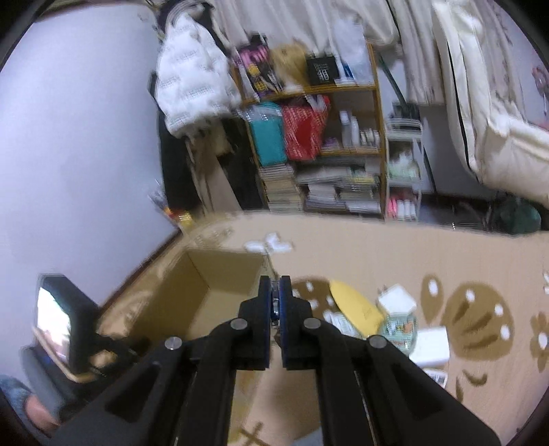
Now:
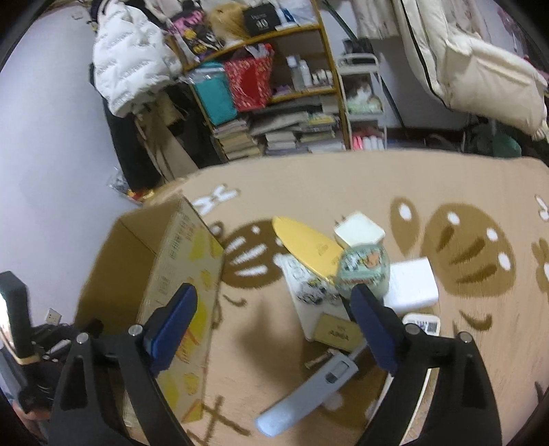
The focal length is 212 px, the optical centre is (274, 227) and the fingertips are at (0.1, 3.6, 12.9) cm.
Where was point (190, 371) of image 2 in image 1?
[242, 399]
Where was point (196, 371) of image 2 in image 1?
[245, 400]
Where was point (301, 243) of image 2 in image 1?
[351, 306]
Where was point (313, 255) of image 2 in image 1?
[360, 318]
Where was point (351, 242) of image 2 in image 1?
[391, 310]
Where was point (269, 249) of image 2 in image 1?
[320, 306]
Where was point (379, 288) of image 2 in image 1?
[408, 348]
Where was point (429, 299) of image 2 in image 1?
[442, 359]
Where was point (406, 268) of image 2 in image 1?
[428, 334]
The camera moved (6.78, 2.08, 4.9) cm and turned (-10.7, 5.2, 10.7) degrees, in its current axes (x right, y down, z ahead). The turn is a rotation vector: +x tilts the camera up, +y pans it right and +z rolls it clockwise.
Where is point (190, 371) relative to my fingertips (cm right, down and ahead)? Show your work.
Match in image 1: (242, 399)
Lens distortion: too large to triangulate
Depth by eye ≈ 17.9 cm
Right of the camera ≈ -9.1 cm
Down from the camera ≈ 15.7 cm
Offset = (right, down, depth) - fingertips = (-9.1, 15.7, 17.9) - (0.1, 3.6, 12.9) = (-9.2, 12.1, 5.0) cm
Between the fingers? no
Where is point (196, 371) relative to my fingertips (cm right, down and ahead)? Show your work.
Match in image 1: (245, 400)
Lens distortion: too large to triangulate
Depth by eye ≈ 18.7 cm
Right of the camera ≈ -8.8 cm
Down from the camera ≈ 16.2 cm
Offset = (right, down, depth) - fingertips = (-8.8, 16.2, 18.7) - (0.1, 3.6, 12.9) = (-8.9, 12.6, 5.8) cm
Between the fingers? no
